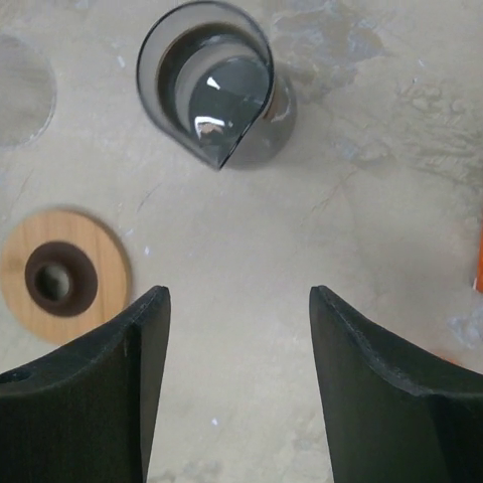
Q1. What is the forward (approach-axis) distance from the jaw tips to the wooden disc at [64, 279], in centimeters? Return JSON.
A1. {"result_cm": 13.2}

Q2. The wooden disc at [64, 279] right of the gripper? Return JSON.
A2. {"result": false}

